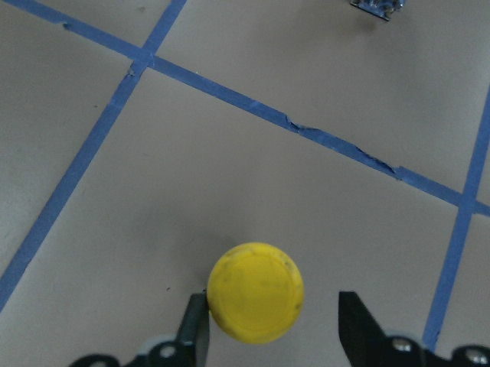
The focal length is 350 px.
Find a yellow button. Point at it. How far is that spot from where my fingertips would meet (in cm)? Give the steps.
Where the fingertips would meet: pixel (273, 314), depth ≈ 16.0 cm
Yellow button: pixel (256, 290), depth ≈ 14.5 cm
Forward = object depth - fingertip depth = 14.5 - 16.0 = -1.5 cm
Right of the fingertips ≈ -0.8 cm
Down from the fingertips ≈ -1.5 cm
Straight-line distance = √(forward² + right² + down²) = √((-1.5)² + (-0.8)² + (-1.5)²) = 2.3 cm
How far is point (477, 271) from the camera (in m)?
0.231
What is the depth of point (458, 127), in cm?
25.5
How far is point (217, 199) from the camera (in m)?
0.225
